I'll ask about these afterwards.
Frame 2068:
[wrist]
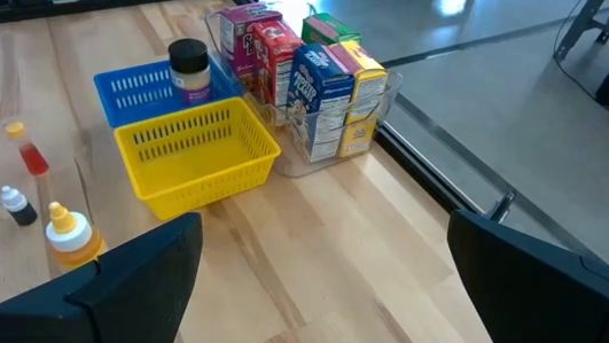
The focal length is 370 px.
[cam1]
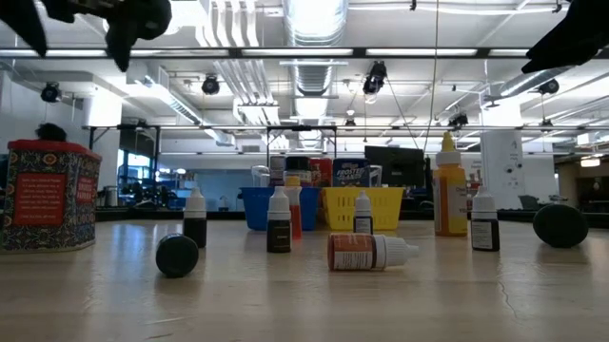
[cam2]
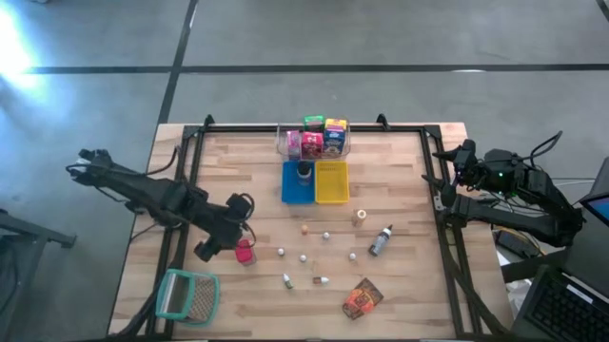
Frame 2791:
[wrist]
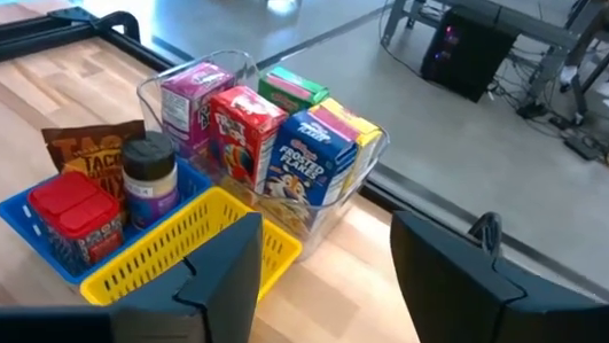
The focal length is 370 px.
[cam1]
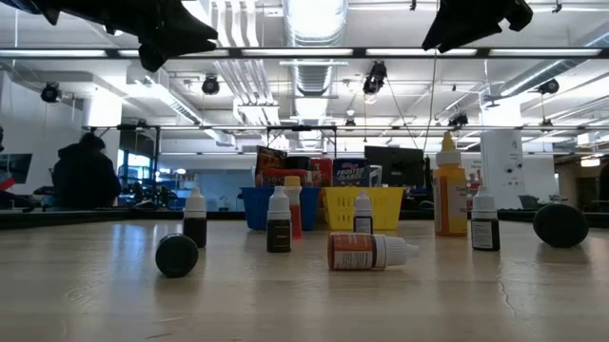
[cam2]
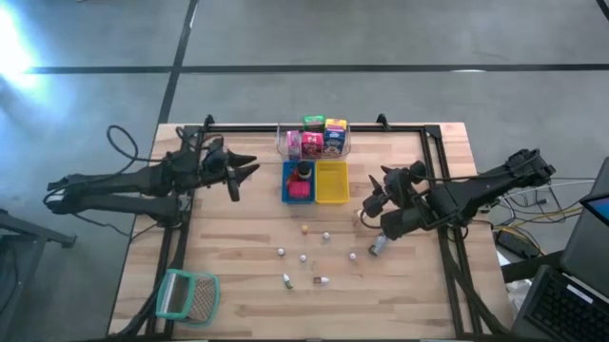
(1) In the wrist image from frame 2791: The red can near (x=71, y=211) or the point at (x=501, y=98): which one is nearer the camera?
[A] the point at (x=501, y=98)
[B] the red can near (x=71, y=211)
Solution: B
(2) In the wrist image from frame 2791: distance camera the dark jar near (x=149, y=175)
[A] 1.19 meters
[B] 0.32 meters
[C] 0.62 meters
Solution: B
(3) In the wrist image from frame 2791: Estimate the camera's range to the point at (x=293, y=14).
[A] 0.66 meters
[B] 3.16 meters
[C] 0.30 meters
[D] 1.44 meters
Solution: B
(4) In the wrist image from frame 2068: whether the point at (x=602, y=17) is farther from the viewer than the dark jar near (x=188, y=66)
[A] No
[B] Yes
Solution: B
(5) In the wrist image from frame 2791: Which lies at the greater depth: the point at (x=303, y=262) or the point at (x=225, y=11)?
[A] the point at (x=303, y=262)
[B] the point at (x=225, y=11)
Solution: B
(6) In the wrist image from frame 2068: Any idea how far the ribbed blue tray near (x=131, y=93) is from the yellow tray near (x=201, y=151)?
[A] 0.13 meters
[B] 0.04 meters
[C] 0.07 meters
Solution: A
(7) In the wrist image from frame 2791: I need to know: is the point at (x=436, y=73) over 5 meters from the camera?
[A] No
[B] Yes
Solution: A
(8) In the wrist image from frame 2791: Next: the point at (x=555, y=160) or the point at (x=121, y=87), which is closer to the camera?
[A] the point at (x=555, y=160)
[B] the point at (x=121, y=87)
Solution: B
